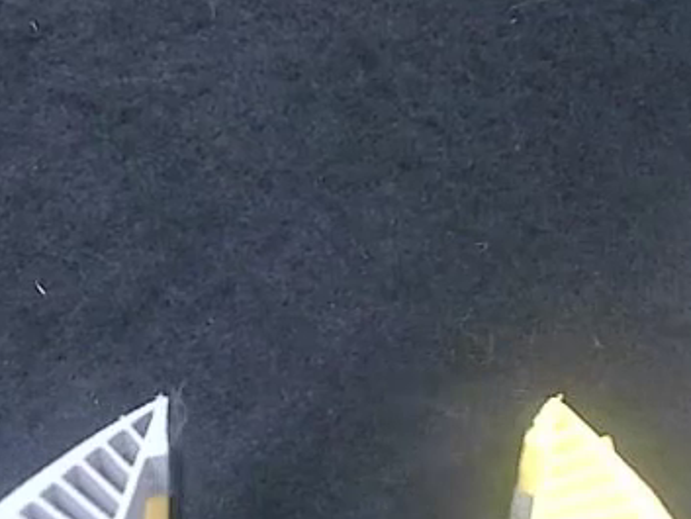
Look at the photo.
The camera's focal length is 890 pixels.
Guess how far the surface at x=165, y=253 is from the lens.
17.7 cm
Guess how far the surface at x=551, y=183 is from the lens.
20.8 cm
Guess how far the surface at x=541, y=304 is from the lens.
19.5 cm
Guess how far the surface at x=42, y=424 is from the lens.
15.8 cm
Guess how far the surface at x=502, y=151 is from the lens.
20.7 cm
